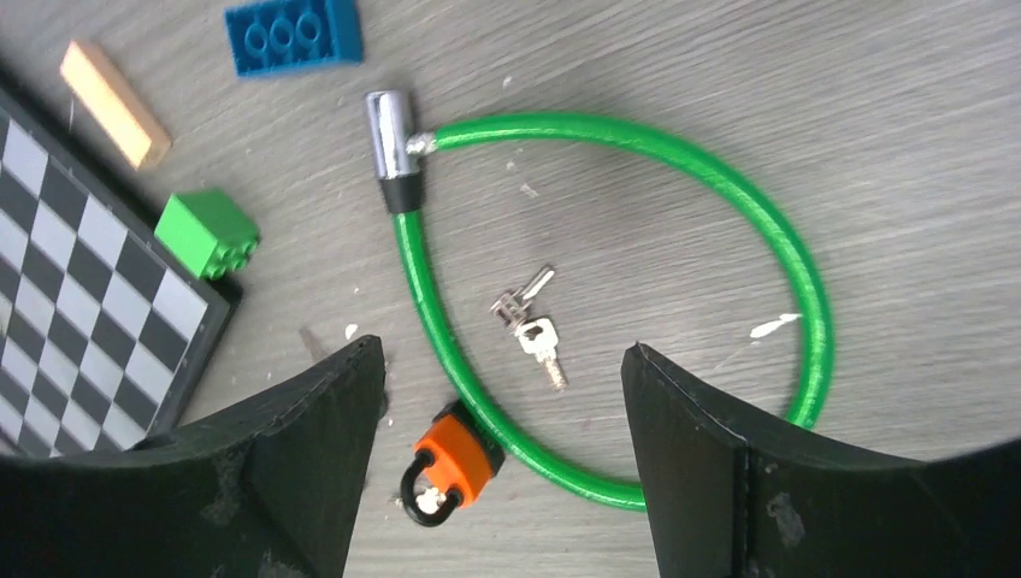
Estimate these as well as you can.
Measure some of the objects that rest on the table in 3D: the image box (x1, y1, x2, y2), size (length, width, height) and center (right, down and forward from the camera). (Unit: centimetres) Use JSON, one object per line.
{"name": "orange padlock", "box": [401, 401, 504, 527], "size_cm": [4.3, 3.4, 4.7], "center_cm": [-3.0, 8.8, 28.3]}

